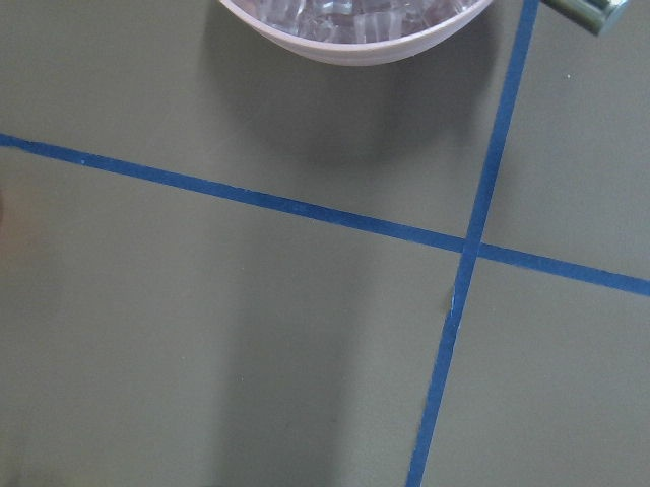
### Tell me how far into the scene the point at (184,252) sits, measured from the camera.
35.4 cm.

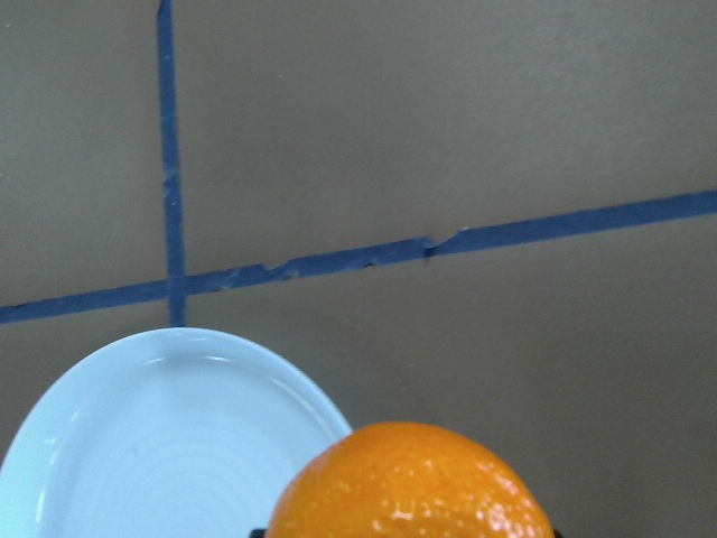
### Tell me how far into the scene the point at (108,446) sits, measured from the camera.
25.1 cm.

